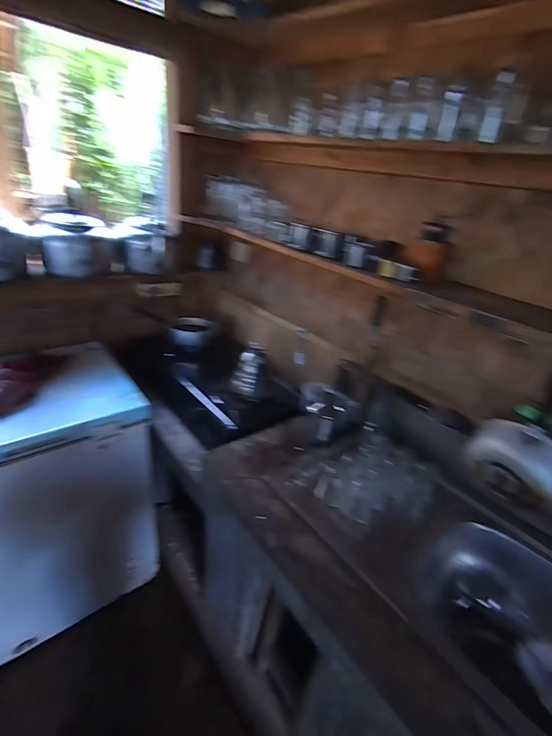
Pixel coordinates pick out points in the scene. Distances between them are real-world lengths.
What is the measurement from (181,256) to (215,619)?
1.319 m

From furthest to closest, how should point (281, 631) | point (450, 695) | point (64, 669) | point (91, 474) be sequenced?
point (64, 669), point (91, 474), point (281, 631), point (450, 695)

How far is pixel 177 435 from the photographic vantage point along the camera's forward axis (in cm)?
111.3

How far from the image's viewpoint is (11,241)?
105.1cm

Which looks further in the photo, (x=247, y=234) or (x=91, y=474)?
(x=247, y=234)

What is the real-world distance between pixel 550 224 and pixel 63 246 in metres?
1.380

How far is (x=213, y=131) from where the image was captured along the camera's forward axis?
1.271m

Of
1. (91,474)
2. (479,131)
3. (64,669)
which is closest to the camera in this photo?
(479,131)

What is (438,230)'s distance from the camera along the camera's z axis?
882 millimetres

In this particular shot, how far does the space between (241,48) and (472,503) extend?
4.795 feet

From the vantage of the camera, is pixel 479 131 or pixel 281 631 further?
pixel 281 631

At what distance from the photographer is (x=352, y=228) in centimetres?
116.3

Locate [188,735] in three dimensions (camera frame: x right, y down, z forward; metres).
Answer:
(-0.253, 1.065, 1.010)

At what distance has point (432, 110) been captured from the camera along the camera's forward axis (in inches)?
31.35

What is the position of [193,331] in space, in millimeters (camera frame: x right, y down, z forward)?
(-329, -146, 1397)

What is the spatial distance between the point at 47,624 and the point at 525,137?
1.903 metres

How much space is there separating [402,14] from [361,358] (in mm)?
948

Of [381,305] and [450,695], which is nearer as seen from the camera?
[450,695]

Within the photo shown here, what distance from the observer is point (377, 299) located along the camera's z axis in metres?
1.113

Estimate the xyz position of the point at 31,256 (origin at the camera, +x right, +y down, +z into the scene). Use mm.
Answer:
(-806, -368, 1152)

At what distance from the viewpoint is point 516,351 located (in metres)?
0.805

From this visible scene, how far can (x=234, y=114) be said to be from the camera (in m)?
1.230

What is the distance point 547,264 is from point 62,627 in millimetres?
1777
